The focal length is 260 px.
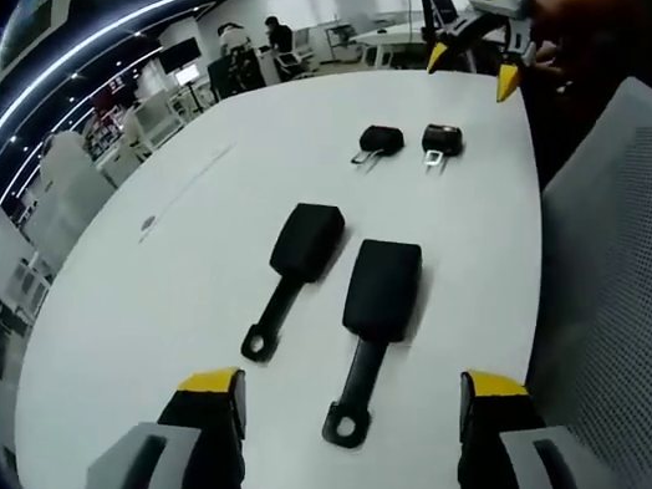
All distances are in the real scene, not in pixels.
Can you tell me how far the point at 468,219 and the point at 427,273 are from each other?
3.00 inches

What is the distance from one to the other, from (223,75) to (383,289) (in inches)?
126.40

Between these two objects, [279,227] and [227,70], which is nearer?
[279,227]

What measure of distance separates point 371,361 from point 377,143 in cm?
26.6

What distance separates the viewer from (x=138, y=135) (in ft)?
6.851

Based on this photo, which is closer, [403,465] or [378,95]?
[403,465]

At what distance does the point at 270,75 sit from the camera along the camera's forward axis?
301.7 cm

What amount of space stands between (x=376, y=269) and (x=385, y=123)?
0.301 metres

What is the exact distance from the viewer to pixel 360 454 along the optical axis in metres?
0.139

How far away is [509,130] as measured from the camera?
30.7 cm

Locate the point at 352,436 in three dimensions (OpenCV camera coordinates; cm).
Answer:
(1.6, 13.3, 14.7)

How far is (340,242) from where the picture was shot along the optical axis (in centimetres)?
26.5

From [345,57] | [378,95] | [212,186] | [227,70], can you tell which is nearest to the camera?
[212,186]

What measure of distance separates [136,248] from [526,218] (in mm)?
597

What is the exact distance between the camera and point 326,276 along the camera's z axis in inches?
9.59

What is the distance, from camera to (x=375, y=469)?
12.9 cm

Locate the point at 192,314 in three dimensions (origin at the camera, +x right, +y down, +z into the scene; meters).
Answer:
(-0.152, 0.078, 0.263)

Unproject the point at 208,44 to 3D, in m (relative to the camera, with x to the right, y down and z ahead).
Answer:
(-2.162, -3.482, 3.282)

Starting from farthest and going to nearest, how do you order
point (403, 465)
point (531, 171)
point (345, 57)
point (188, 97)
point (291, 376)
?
point (345, 57)
point (188, 97)
point (531, 171)
point (291, 376)
point (403, 465)

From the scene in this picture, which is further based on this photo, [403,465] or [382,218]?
[382,218]

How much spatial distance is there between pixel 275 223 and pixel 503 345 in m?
0.270

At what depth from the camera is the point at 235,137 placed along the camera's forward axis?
0.558 metres

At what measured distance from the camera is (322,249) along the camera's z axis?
24.0cm
